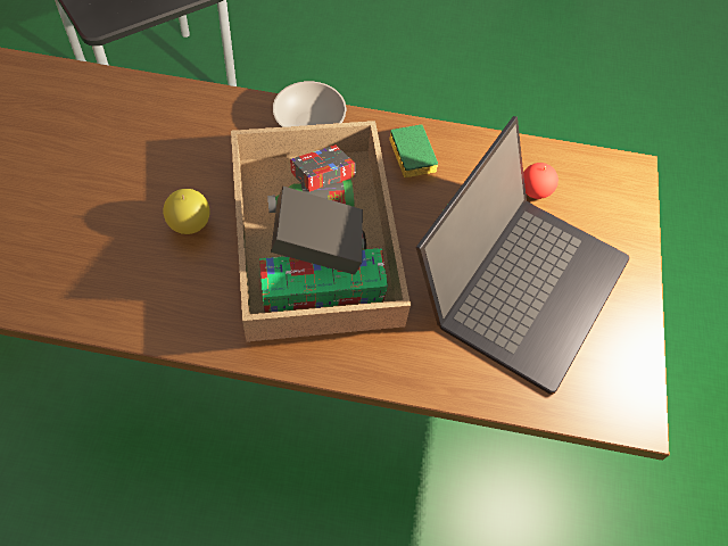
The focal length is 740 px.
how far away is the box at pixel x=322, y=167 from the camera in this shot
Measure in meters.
The box at pixel x=322, y=167 appears at a camera distance of 1.27 metres.
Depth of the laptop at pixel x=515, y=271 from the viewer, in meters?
The depth of the laptop at pixel x=515, y=271 is 1.27 metres.
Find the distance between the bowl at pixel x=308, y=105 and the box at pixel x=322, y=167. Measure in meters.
Measured point to point, the bowl at pixel x=308, y=105 and the box at pixel x=322, y=167 are 0.23 metres apart.
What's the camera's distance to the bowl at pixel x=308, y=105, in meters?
The distance between the lens and the bowl at pixel x=308, y=105 is 1.44 metres.
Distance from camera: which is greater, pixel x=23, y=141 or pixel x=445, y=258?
Checking pixel x=23, y=141 against pixel x=445, y=258, the farther from the camera turns out to be pixel x=23, y=141.
